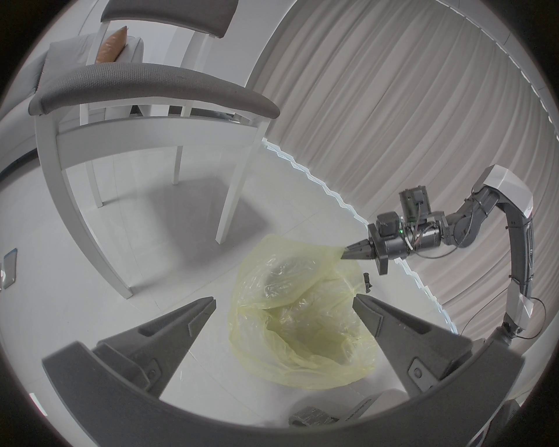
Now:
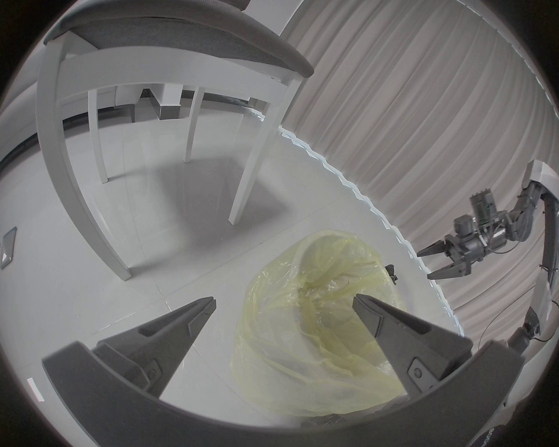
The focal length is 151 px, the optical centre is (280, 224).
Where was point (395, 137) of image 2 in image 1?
[375, 146]
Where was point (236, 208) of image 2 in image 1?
[221, 230]
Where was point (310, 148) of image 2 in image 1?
[294, 160]
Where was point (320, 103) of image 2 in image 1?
[302, 116]
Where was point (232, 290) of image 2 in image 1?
[221, 303]
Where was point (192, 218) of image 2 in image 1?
[182, 240]
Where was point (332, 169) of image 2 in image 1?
[315, 179]
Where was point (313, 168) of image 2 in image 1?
[297, 181]
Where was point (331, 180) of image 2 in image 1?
[315, 191]
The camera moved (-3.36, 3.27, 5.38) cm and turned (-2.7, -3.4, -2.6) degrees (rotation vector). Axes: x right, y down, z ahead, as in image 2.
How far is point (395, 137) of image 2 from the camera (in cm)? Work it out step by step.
Match in image 1: (375, 146)
Lens distortion: too large to triangulate
Depth by eye: about 94.6 cm
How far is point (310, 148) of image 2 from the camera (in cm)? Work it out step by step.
Match in image 1: (294, 160)
Lens distortion: too large to triangulate
Depth by eye: about 143.1 cm
